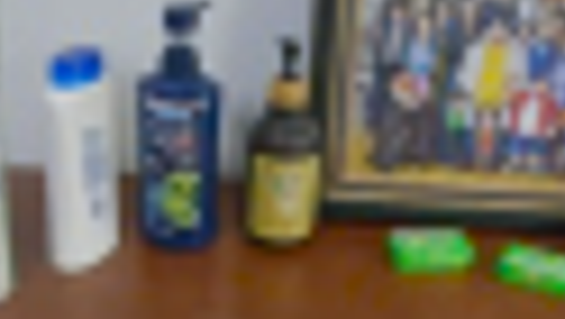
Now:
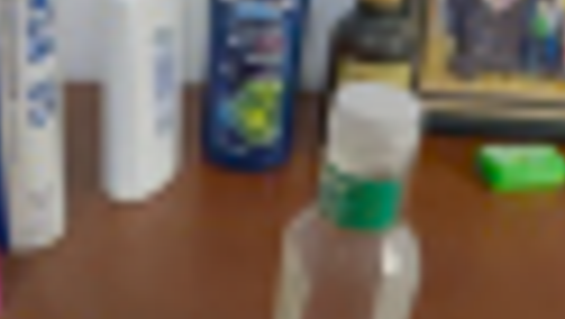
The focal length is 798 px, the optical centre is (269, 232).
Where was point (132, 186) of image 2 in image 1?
[72, 258]
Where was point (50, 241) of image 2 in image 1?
out of view
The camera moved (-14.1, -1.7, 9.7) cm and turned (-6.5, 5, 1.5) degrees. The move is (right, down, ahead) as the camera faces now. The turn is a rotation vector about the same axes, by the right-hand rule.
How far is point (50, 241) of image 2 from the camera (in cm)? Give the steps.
In image 1: out of view, so can't triangulate
Depth ~ 56.5 cm
